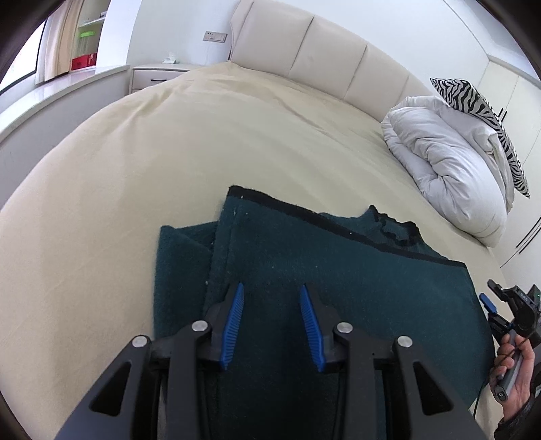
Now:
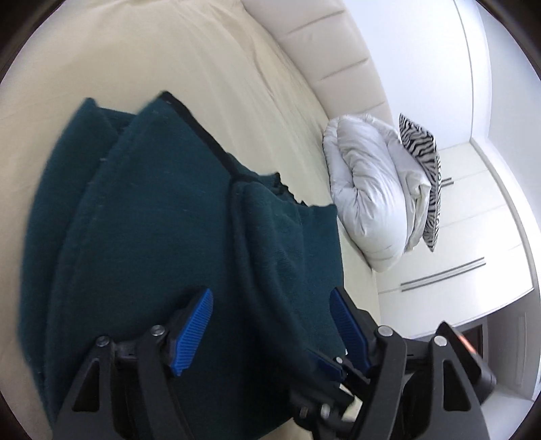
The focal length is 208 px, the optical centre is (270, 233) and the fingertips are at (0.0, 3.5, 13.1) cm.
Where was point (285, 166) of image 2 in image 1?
[373, 194]
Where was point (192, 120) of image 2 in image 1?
[272, 201]
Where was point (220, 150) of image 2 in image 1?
[313, 214]
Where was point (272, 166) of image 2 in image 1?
[363, 201]
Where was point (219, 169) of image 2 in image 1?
[321, 235]
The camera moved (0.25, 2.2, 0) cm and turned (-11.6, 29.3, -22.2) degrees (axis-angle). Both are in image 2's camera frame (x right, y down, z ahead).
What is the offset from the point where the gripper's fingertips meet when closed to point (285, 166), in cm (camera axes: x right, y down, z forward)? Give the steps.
In image 1: (373, 194)
Lens distortion: too large to triangulate
Depth ≈ 33.7 cm
Right of the camera ≈ 2.4 cm
Down from the camera ≈ -11.3 cm
From the fingertips = (right, down, depth) - fingertips = (2.4, -11.3, 33.7) - (0.0, 3.5, 13.1) = (2.4, -14.8, 20.6) cm
Would closing now pinch that exact spot? no
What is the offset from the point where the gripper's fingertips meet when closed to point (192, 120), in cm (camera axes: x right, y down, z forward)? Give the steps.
In image 1: (272, 201)
Lens distortion: too large to triangulate
Depth ≈ 14.2 cm
Right of the camera ≈ -6.4 cm
Down from the camera ≈ -9.2 cm
From the fingertips = (right, down, depth) - fingertips = (-6.4, -9.2, 14.2) - (0.0, 3.5, 13.1) = (-6.4, -12.7, 1.1) cm
Would closing now pinch that exact spot? no
